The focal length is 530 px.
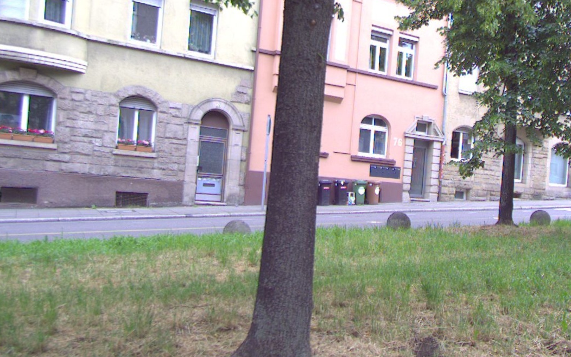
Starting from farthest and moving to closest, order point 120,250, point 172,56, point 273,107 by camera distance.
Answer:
point 172,56 > point 120,250 > point 273,107

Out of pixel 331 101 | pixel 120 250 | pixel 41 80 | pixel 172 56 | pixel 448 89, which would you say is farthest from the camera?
pixel 448 89

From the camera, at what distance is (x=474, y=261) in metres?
6.46

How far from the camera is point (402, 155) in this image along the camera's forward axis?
22038 millimetres

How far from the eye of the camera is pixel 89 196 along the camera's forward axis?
1694cm

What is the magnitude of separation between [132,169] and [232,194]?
339 centimetres

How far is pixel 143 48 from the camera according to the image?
17537 mm

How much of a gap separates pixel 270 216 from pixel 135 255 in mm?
3826

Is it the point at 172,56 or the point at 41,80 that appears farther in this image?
the point at 172,56

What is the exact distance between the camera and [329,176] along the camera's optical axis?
20278 mm

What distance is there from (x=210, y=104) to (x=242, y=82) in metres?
1.43

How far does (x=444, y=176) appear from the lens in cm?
2311

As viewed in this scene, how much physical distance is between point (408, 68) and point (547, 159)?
10511 millimetres

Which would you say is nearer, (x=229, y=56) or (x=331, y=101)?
(x=229, y=56)

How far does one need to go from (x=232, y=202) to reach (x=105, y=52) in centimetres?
594

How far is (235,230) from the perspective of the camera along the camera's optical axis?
328 inches

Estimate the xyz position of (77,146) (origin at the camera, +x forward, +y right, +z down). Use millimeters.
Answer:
(16828, -6217, -917)

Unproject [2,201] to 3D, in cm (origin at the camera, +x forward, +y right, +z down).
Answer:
(1594, -794, 62)

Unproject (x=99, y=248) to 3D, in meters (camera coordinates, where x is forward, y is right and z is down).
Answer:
(6.99, -2.33, 0.85)

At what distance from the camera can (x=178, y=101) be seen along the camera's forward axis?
18053mm

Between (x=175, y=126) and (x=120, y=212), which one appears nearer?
(x=120, y=212)

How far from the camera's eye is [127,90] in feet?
57.3

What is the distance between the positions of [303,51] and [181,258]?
12.4 ft
